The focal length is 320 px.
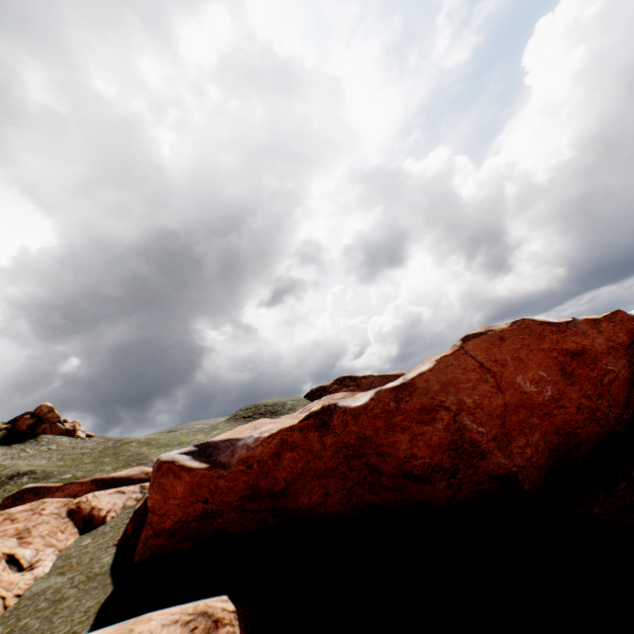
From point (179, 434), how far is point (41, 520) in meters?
38.5

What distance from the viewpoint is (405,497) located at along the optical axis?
17438 mm

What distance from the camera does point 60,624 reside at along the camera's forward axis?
567 inches

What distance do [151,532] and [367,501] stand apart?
12996 mm

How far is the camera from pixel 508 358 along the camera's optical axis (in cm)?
1730

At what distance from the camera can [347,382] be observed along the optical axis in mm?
65562

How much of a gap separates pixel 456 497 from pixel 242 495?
38.6 feet

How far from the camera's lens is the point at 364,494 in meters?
17.9

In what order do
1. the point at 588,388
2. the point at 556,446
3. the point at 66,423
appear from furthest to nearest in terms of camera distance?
the point at 66,423 > the point at 588,388 > the point at 556,446

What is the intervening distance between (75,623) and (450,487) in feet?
61.1

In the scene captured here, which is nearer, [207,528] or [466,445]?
[466,445]

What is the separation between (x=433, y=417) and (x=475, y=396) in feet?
8.40

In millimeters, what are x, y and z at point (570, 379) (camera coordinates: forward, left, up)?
(18359, -14659, -3643)

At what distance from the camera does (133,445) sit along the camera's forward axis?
53.9 m

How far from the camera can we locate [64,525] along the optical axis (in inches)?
945

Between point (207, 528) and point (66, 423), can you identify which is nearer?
point (207, 528)

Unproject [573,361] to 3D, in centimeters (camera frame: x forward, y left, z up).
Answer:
(1864, -1506, -259)

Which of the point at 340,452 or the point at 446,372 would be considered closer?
the point at 446,372

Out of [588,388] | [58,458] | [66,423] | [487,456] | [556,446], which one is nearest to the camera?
[487,456]

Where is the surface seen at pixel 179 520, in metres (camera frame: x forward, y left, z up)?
(18.66, 8.07, -11.98)

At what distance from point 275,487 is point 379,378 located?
48.2 metres

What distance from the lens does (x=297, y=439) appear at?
17.6 m

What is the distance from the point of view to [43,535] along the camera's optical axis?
2242cm
